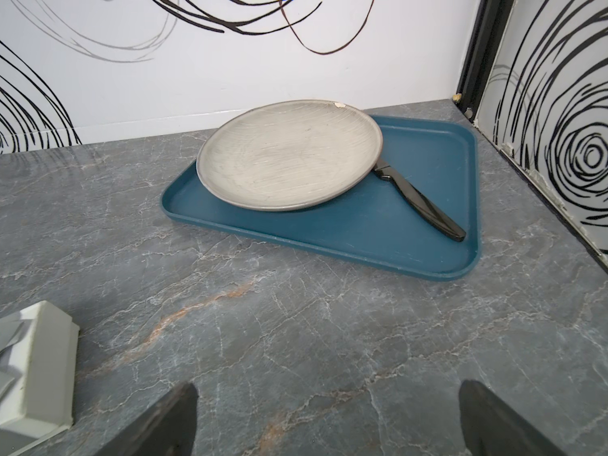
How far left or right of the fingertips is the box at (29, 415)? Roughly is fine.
For the box at (29, 415): 6 inches to the left.

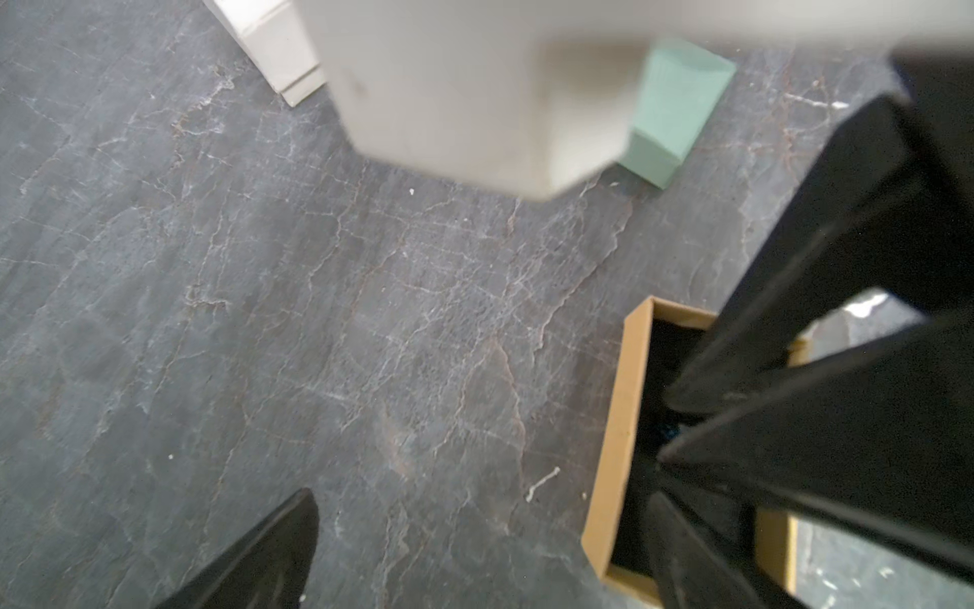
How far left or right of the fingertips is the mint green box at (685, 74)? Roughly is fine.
For the mint green box at (685, 74): 3 inches to the right.

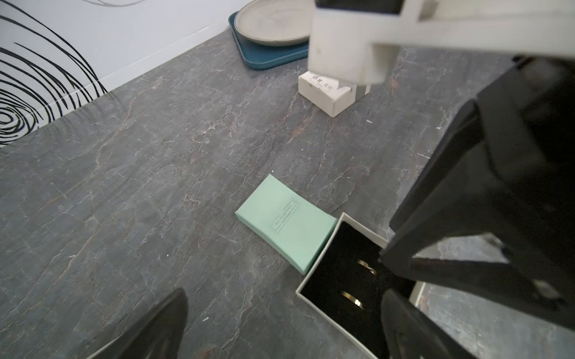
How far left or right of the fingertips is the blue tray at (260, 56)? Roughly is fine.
For the blue tray at (260, 56): 2 inches to the left.

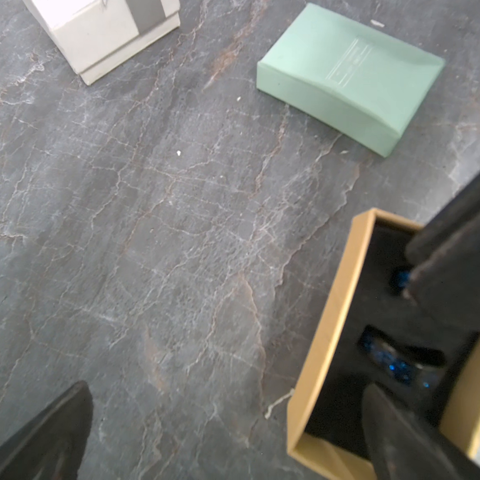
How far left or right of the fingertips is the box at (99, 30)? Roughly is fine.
For the box at (99, 30): 3 inches to the left.

